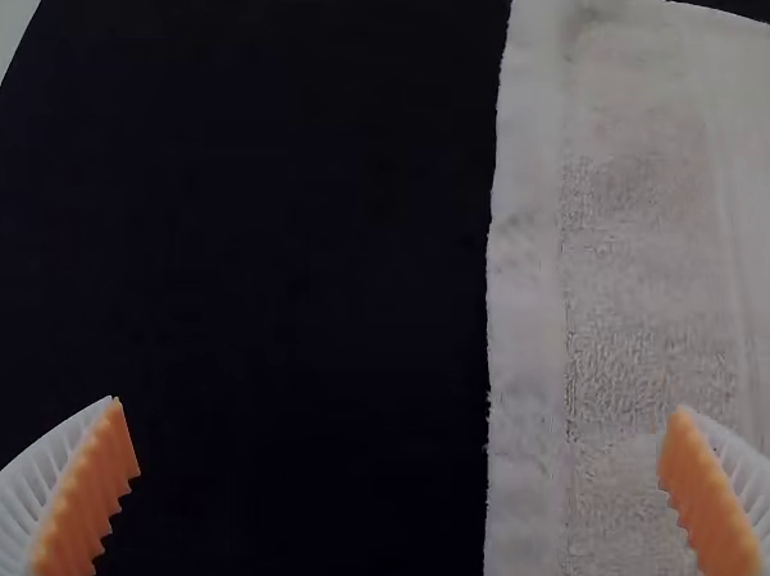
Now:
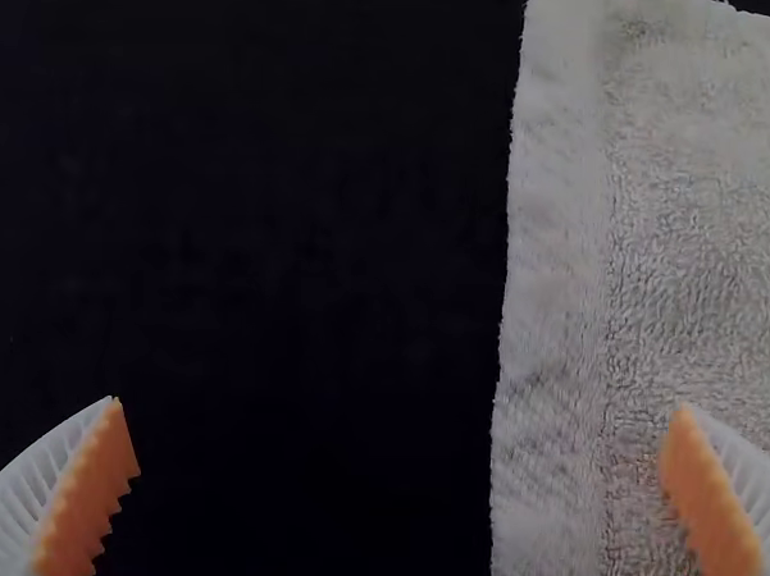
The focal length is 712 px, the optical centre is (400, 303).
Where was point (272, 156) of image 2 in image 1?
[340, 99]
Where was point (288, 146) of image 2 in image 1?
[351, 93]
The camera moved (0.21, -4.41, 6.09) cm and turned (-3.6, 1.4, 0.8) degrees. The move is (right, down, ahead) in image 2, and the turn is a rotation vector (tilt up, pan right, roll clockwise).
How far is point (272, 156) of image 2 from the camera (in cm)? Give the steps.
Same point in image 1: (340, 99)
Lens distortion: too large to triangulate
Depth ≈ 14.1 cm
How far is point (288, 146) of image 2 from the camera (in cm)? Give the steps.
Same point in image 1: (351, 93)
Lens distortion: too large to triangulate
Depth ≈ 14.1 cm
